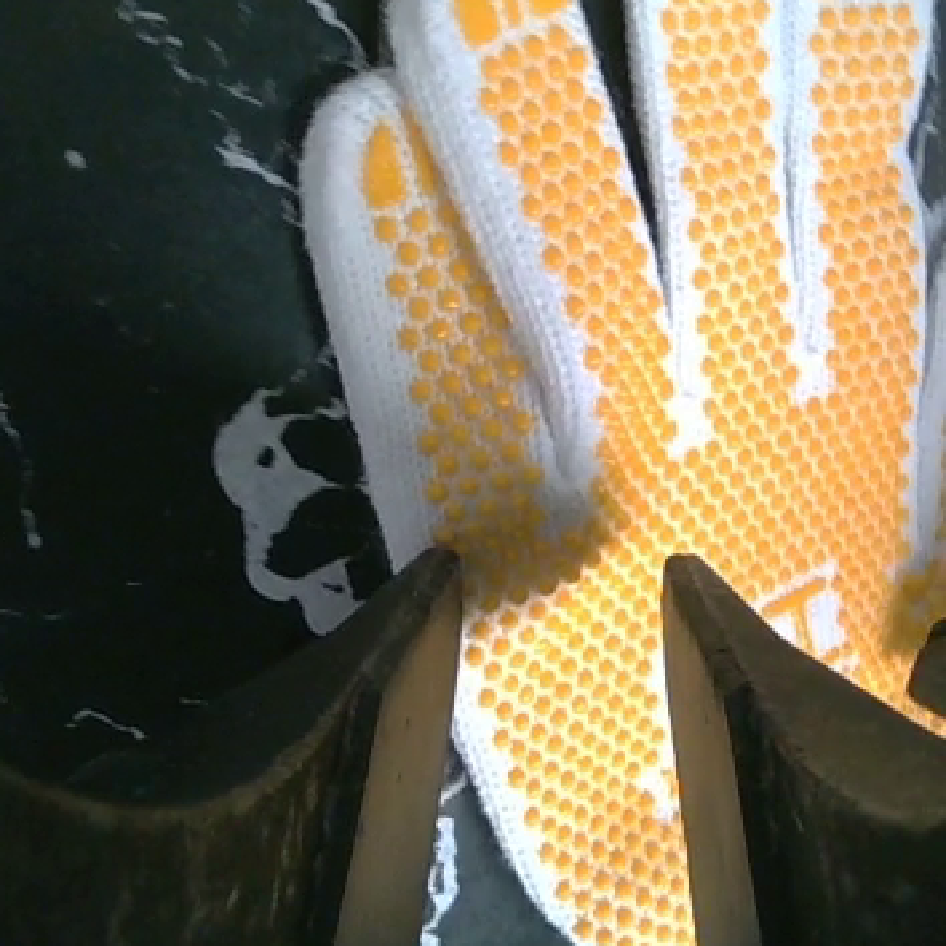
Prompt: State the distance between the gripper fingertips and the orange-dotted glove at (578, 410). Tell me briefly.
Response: Straight-line range from the fingertips to the orange-dotted glove at (578, 410): 24 mm.

